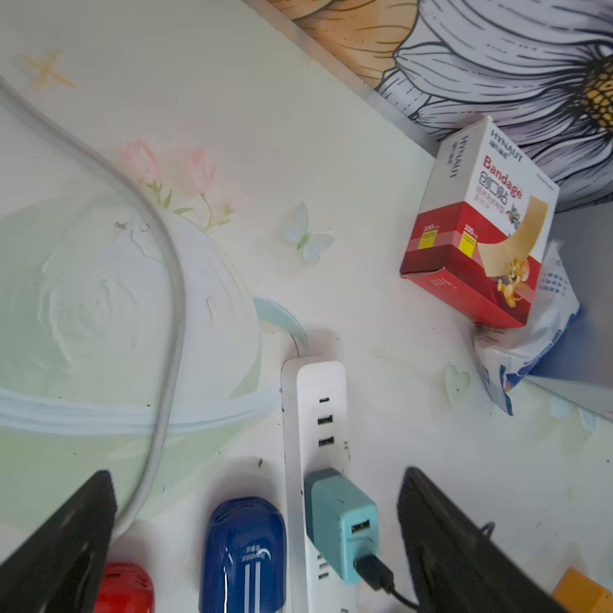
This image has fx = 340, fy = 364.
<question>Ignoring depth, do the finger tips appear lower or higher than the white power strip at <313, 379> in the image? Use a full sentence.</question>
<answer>The finger tips are lower in the image.</answer>
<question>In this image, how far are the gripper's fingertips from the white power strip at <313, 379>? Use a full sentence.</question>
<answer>The white power strip at <313, 379> lies roughly 14.7 cm from the fingertips.</answer>
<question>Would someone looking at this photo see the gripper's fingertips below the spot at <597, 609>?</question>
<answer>No.</answer>
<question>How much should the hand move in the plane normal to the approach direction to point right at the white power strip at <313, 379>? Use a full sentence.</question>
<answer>The alignment correction needed for the white power strip at <313, 379> in the tool frame is 3.7 cm right and 6.7 cm down.</answer>
